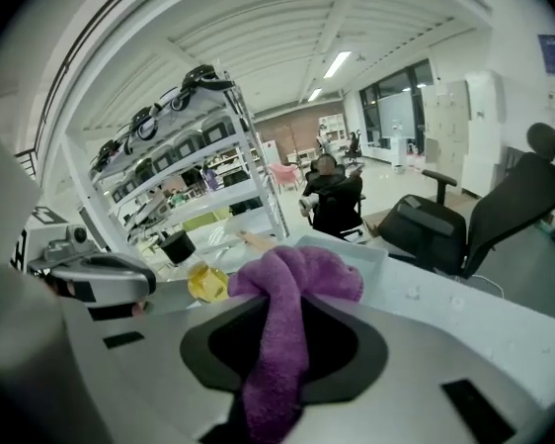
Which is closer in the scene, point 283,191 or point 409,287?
point 409,287

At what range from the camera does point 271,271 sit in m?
0.101

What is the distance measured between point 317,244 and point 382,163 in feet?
15.952

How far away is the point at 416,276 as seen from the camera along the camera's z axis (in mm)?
192

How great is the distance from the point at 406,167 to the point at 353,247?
4.115 meters

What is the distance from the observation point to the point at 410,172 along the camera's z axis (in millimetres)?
2568

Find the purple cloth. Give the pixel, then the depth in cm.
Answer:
[300,275], 10.1 cm

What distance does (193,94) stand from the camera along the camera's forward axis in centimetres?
75.2

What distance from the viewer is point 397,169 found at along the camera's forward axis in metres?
2.825

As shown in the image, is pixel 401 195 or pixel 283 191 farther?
pixel 283 191

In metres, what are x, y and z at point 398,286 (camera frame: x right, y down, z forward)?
(0.202, 0.110, 0.196)

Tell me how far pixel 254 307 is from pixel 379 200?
2734mm

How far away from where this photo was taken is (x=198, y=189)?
6.200m

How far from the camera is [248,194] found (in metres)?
1.119

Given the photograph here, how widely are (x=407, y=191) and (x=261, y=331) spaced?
9.950ft

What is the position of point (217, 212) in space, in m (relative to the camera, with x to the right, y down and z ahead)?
(-0.887, -0.145, 2.144)

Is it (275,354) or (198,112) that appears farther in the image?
(198,112)

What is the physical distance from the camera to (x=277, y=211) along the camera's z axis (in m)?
1.728
